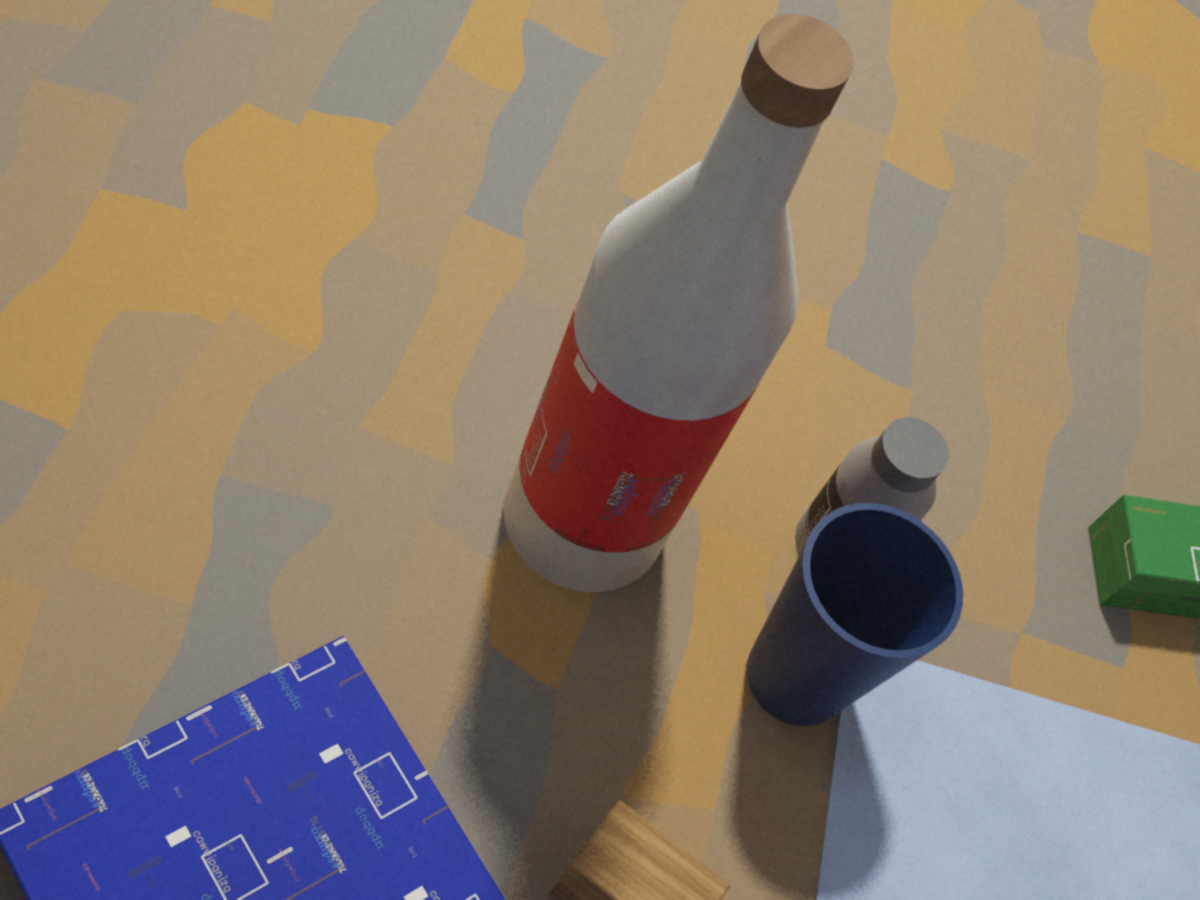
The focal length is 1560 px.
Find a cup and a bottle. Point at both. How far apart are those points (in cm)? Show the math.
Cup: at (867, 596), depth ~ 66.8 cm
Bottle: at (674, 328), depth ~ 53.3 cm
Gap in the image plane ~ 13.8 cm
Depth gap = 66.8 - 53.3 = 13.5 cm
Distance = sqrt(gap in the image plane**2 + depth gap**2) = sqrt(13.8**2 + 13.5**2) = 19.3 cm
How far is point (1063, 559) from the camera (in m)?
0.77
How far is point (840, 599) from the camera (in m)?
0.68
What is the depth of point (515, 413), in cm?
73.5
